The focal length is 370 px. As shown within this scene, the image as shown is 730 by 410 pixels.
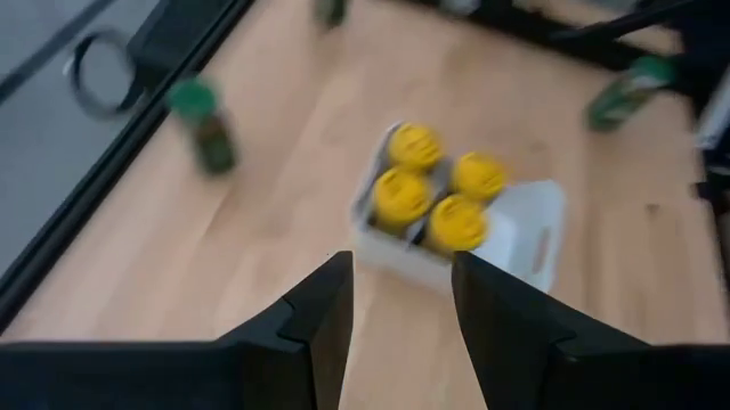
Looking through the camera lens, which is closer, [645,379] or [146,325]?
[645,379]

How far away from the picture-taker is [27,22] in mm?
1515

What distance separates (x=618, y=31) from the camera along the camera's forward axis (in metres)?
0.571

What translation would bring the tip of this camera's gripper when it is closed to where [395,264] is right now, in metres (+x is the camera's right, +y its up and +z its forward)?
(0.018, -0.038, 0.270)

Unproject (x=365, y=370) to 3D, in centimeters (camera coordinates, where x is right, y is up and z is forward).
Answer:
(-0.2, -15.4, 35.1)

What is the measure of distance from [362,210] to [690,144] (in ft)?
1.863

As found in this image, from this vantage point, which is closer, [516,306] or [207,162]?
[516,306]

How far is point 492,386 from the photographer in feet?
0.264

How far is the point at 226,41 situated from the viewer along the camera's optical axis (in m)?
0.515

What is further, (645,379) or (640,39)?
(640,39)

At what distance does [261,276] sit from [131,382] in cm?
35.5

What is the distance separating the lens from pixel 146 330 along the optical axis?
13.25 inches

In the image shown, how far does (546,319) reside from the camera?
65 millimetres

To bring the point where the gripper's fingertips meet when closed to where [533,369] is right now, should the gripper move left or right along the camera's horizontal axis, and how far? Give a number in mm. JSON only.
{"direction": "right", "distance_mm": 19}

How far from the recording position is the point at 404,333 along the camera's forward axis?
0.373m

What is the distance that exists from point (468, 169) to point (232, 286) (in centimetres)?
25.5

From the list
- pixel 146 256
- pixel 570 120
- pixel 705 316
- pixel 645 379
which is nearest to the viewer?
pixel 645 379

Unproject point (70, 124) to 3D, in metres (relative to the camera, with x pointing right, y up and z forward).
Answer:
(-1.079, 0.306, 1.323)

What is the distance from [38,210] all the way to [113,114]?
41.6cm

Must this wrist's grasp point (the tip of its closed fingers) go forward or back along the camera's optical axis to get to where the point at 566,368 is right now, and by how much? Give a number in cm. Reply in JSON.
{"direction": "back", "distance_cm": 5.5}

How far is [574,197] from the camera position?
0.487 m

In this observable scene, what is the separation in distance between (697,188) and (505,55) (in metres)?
0.342

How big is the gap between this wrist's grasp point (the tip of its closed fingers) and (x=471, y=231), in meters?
0.215

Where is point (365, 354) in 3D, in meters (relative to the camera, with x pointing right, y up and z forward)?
(-0.002, -0.141, 0.357)

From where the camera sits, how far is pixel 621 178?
51.6cm

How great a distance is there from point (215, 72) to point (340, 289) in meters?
0.492

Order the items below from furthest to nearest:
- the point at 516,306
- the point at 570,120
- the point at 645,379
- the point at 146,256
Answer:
the point at 570,120 > the point at 146,256 > the point at 516,306 > the point at 645,379
